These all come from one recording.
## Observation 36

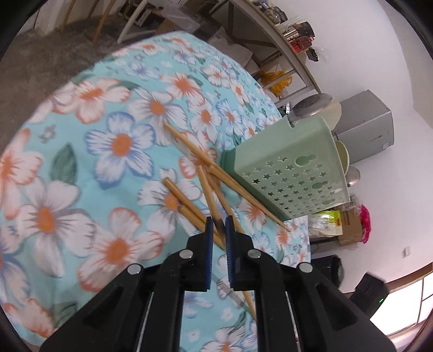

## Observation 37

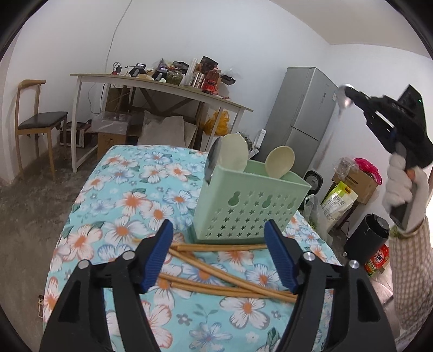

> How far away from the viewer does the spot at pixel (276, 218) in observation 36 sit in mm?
~265 mm
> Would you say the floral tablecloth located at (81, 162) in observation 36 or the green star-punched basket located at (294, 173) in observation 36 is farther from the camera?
The green star-punched basket
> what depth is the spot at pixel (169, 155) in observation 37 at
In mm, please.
~453 mm
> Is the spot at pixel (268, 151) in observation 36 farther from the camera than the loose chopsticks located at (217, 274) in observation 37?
No
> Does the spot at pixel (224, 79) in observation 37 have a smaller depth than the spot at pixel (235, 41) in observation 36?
No
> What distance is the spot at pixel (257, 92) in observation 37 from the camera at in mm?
~2077 mm
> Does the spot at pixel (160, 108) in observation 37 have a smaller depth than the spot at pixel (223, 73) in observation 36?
No
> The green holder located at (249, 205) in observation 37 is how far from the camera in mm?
~236 mm
